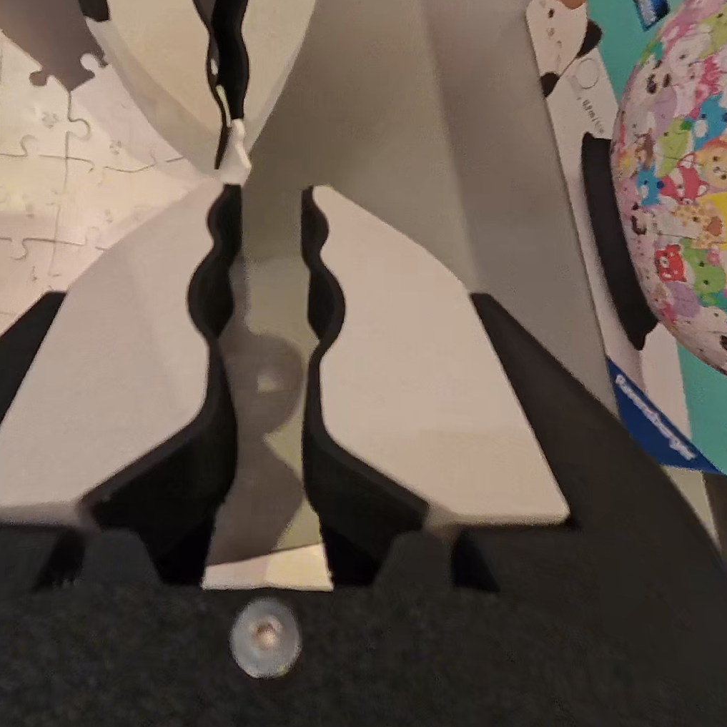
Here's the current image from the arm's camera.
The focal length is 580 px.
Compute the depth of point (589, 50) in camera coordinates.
The distance from the camera to point (589, 50) is 21.3 centimeters.
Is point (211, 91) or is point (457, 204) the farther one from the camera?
Of point (211, 91) and point (457, 204), the one sitting further away is point (457, 204).
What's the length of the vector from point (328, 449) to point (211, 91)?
A string stretched from point (328, 449) to point (211, 91) would measure 11.0 centimeters.
